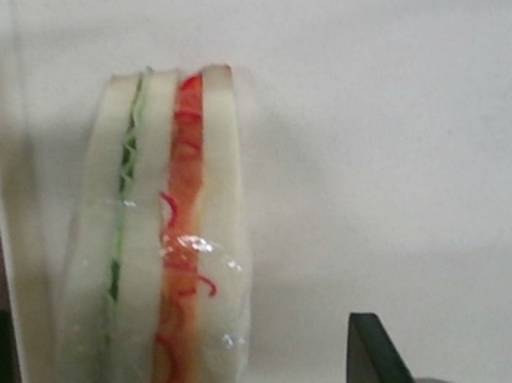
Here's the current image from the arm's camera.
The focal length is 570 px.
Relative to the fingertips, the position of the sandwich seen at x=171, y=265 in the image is higher.
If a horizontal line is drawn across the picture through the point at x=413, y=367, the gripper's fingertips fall above it.
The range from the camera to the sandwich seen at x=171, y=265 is 16 cm.
